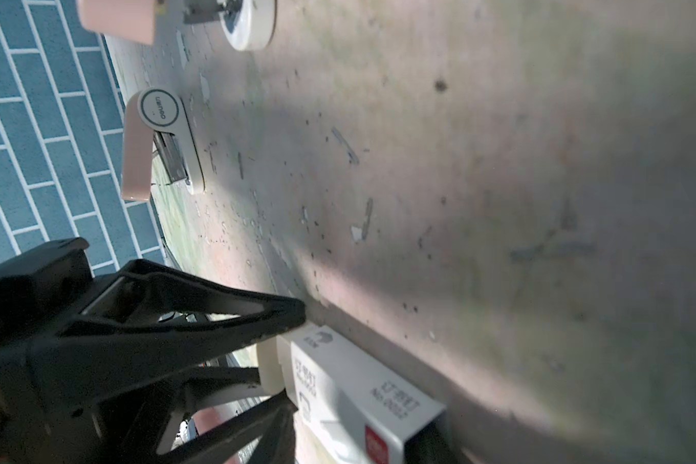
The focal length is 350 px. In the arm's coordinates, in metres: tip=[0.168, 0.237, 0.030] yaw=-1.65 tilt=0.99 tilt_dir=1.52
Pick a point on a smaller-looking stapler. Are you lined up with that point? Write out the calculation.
Smaller-looking stapler: at (158, 125)
Where the gripper would land, going straight down: (341, 424)
Error right in the image ≈ -0.199 m
Error up in the image ≈ 0.038 m
Image right, in the arm's axes = (cos(yaw), sin(yaw)) = (cos(-1.65), sin(-1.65)) = (-0.079, -0.997)
Image up, in the arm's axes = (-sin(yaw), cos(yaw)) = (0.997, -0.079)
Move = error right × image right + error up × image up = -0.199 × (-0.079, -0.997) + 0.038 × (0.997, -0.079) = (0.054, 0.195) m
Goal = tip + move = (0.168, 0.237) + (0.054, 0.195) = (0.222, 0.432) m
Distance to move = √(0.054² + 0.195²) = 0.202 m
Lined up (within 0.02 m)? 0.202 ≥ 0.02, so no
